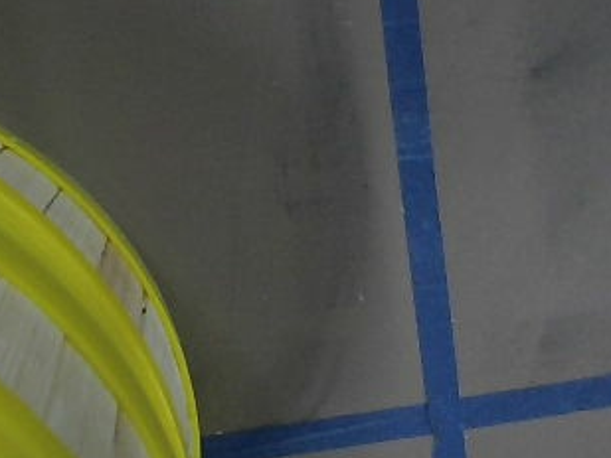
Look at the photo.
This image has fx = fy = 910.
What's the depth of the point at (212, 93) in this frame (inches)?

about 9.7 in

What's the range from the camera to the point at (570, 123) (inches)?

about 10.3 in

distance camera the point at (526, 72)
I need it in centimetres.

about 25.7 cm

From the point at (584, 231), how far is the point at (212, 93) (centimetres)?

about 11.2 cm

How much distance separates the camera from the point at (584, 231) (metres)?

about 0.270 m

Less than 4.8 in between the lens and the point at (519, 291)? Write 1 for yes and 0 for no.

0

